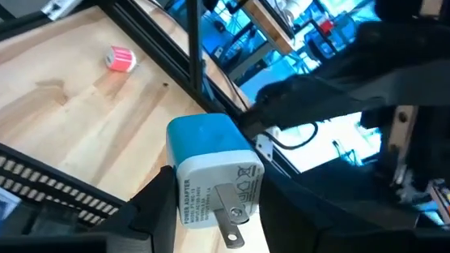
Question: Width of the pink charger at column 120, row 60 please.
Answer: roughly 4.3 cm

